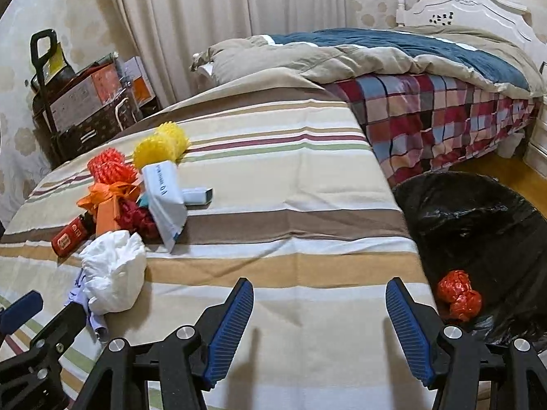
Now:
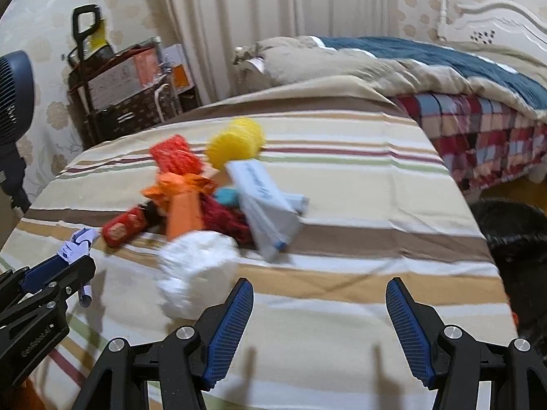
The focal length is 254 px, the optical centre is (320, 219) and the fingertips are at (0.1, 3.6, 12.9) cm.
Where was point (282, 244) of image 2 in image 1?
[177, 235]
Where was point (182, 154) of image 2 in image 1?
[112, 165]
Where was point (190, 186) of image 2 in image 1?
[114, 193]
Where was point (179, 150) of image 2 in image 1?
[111, 161]
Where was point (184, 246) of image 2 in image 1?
[102, 246]
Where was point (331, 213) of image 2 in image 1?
[234, 202]
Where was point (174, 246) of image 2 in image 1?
[94, 248]
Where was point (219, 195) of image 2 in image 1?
[141, 198]
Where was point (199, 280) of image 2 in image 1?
[119, 275]
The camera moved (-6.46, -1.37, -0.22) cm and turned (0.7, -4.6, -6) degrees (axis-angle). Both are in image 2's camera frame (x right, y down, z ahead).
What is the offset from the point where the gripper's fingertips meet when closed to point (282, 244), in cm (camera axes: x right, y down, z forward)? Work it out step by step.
Match in image 1: (177, 235)
Lens distortion: too large to triangulate
Depth ≈ 17.4 cm
Right of the camera = (x - centre x) * depth / focal length = (282 - 320) * 17.4 / 254 = -2.6 cm
Down from the camera = (y - centre y) * depth / focal length = (244 - 219) * 17.4 / 254 = 1.7 cm
Offset = (right, down, depth) - fingertips = (-2.6, 1.7, 17.4) - (0.1, 3.6, 12.9) = (-2.7, -1.9, 4.5) cm
Between the fingers? no
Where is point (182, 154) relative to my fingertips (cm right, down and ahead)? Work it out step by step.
Match in image 1: (112, 165)
Lens distortion: too large to triangulate
Depth ≈ 22.8 cm
Right of the camera ≈ -14.2 cm
Down from the camera ≈ -6.7 cm
Offset = (right, down, depth) - fingertips = (-14.2, -6.7, 22.8) - (0.1, 3.6, 12.9) = (-14.3, -10.3, 9.9) cm
Between the fingers? no
